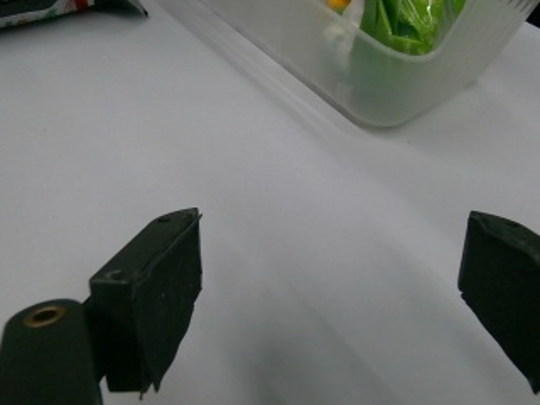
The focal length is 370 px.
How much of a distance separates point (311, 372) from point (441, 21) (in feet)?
0.508

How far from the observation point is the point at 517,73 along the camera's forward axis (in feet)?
0.879

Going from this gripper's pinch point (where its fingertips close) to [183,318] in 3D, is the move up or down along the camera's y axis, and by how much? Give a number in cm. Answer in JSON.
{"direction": "down", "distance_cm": 2.0}

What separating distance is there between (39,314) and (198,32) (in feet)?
0.731

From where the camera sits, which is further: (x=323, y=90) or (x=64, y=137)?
(x=323, y=90)

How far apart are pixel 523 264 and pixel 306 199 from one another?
105 millimetres

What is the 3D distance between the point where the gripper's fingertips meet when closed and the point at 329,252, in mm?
46

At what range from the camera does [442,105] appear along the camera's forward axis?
229 millimetres

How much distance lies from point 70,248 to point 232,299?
0.213 feet

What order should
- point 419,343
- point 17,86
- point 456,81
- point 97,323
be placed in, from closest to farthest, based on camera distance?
point 97,323
point 419,343
point 17,86
point 456,81

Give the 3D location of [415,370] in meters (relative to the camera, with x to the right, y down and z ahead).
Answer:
(0.052, 0.060, 0.128)

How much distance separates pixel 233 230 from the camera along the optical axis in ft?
0.513

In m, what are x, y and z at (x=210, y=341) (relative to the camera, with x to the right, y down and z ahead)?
(-0.020, 0.048, 0.128)

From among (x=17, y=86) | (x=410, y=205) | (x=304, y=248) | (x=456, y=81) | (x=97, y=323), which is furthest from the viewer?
(x=456, y=81)

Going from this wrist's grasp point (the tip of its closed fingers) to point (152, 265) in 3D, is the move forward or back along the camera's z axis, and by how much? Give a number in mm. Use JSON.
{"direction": "back", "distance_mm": 41}

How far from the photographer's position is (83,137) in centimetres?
17.9

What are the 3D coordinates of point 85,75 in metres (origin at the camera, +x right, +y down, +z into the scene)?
(-0.101, -0.070, 0.207)

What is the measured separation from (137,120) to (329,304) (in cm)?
13.0

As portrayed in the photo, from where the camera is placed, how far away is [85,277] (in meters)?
0.138

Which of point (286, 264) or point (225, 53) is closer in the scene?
point (286, 264)

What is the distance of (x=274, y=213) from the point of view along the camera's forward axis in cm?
16.3

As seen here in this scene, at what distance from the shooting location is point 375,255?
15.5 cm

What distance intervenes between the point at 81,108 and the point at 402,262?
172mm

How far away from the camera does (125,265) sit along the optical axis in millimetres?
70

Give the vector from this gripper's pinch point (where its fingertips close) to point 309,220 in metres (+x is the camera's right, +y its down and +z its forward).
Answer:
(0.001, 0.001, 0.052)

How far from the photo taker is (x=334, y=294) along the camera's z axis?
14.3 centimetres

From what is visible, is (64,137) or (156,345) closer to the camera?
(156,345)
